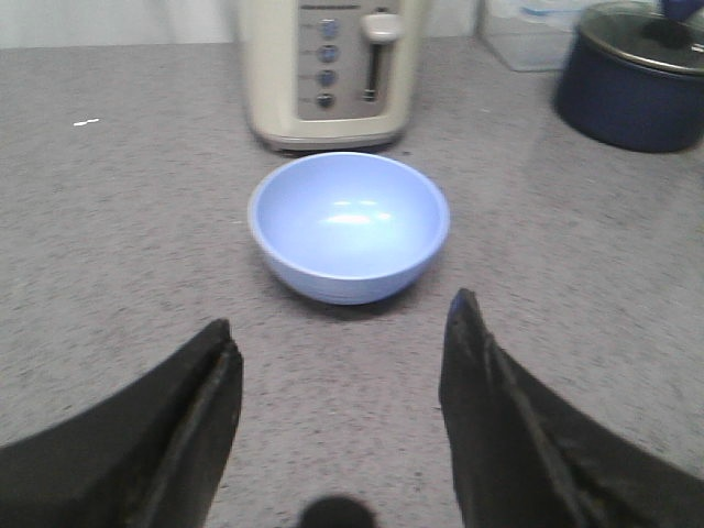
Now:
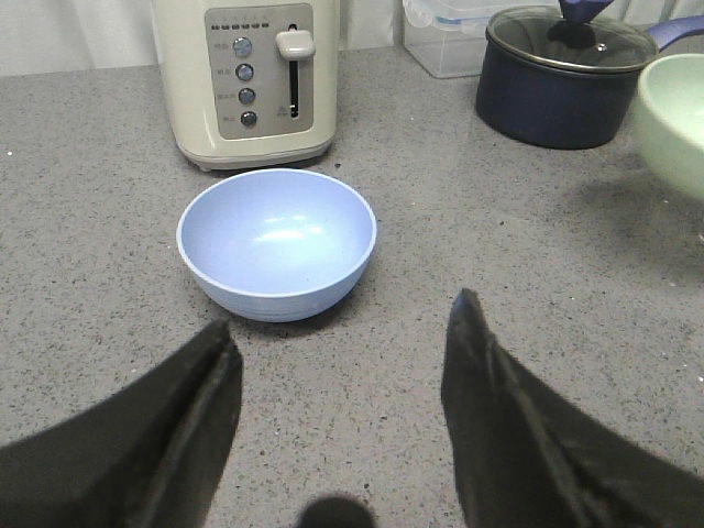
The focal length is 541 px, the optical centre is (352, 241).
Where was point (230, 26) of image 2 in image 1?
[319, 7]
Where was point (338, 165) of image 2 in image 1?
[406, 153]
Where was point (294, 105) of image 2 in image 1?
[372, 89]
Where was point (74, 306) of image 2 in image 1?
[144, 272]
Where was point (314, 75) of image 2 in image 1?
[395, 60]
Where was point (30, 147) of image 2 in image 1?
[113, 116]
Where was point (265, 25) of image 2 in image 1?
[353, 7]
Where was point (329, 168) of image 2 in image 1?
[397, 156]
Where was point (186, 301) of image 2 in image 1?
[251, 276]
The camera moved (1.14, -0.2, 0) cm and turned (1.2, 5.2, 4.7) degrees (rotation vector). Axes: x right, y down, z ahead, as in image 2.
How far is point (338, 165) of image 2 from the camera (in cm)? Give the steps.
Same point in image 1: (406, 153)
Lens distortion: small
Without the rotation = (406, 153) rotated by (-1.2, -5.2, -4.7) degrees = (350, 163)
Disparity in x = 350 − 338 = 12 px
Pixels from centre = 350 − 352 = -2 px
Depth = (focal length × move right − pixels from centre × move ahead) / disparity = (541 × 1.14 − (-2) × 0) / 12 = (616.74 − 0) / 12 = 616.74 / 12 = 51.4 cm
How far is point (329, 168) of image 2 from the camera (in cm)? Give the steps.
Same point in image 1: (397, 156)
Lens distortion: small
Without the rotation = (397, 156) rotated by (-1.2, -5.2, -4.7) degrees = (341, 166)
Disparity in x = 341 − 329 = 12 px
Pixels from centre = 341 − 352 = -11 px
Depth = (focal length × move right − pixels from centre × move ahead) / disparity = (541 × 1.14 − (-11) × 0) / 12 = (616.74 − 0) / 12 = 616.74 / 12 = 51.4 cm
